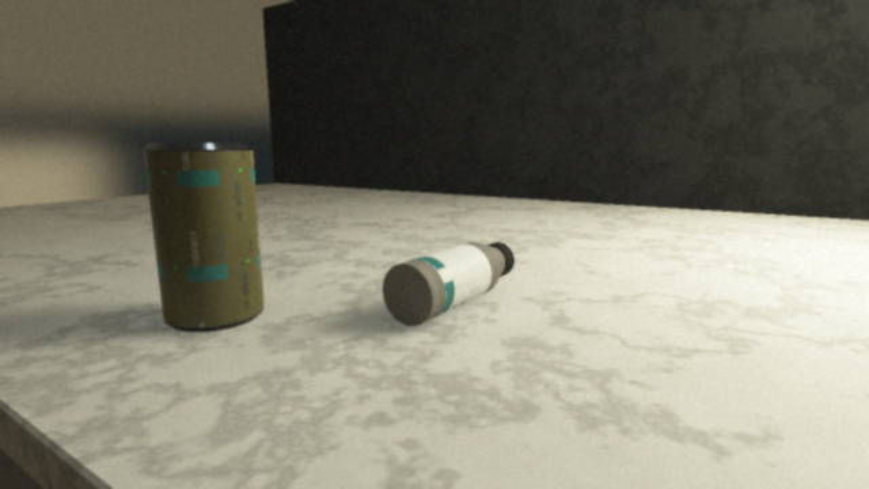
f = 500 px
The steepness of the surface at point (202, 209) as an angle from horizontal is 90°.
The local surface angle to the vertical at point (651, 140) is 0°.
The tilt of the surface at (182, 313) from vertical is 0°.
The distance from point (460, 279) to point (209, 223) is 0.17 m.
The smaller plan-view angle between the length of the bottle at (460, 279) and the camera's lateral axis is 54°.
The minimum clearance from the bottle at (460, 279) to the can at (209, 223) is 0.09 m.
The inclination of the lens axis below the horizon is 12°.
